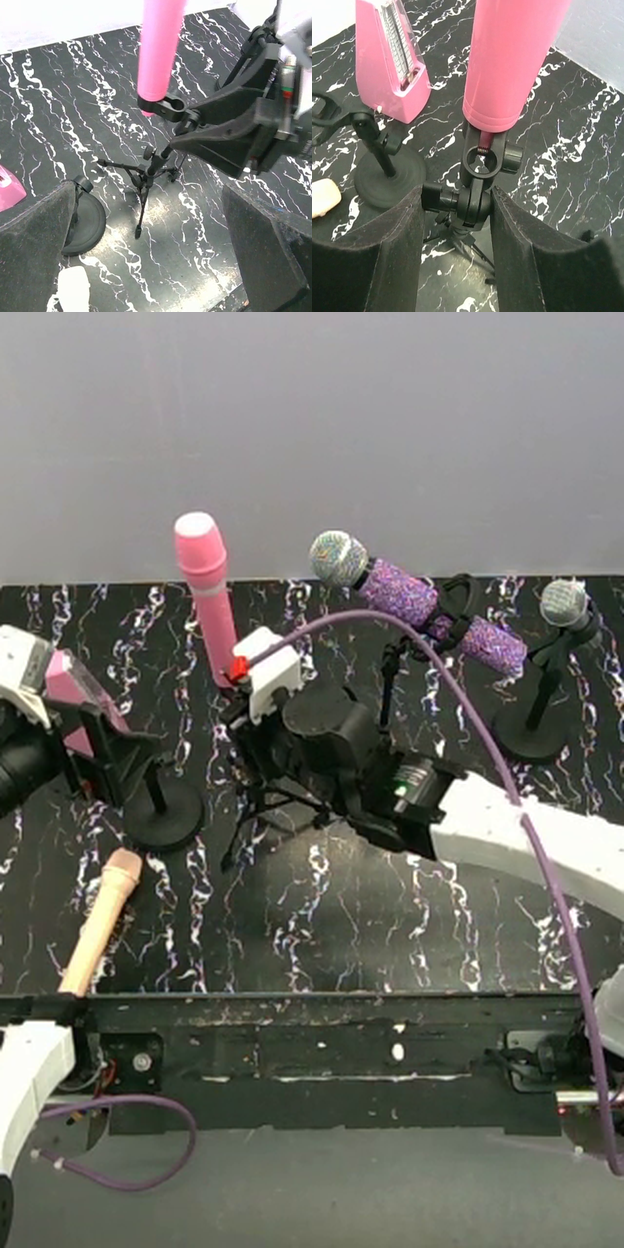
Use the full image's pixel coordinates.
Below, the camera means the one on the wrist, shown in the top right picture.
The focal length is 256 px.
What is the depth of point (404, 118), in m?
0.442
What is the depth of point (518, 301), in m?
0.073
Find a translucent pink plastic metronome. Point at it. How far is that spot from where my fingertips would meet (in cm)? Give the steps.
Where the fingertips would meet: at (458, 192), depth ≈ 14.9 cm
Translucent pink plastic metronome: at (389, 58), depth ≈ 35.6 cm
Ahead = object depth − fingertip depth = 35.6 − 14.9 = 20.7 cm
Right of the fingertips ≈ -9.9 cm
Down from the fingertips ≈ -16.0 cm
Distance = √(ahead² + right² + down²) = √(20.7² + (-9.9)² + (-16.0)²) = 28.0 cm
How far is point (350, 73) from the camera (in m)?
0.490
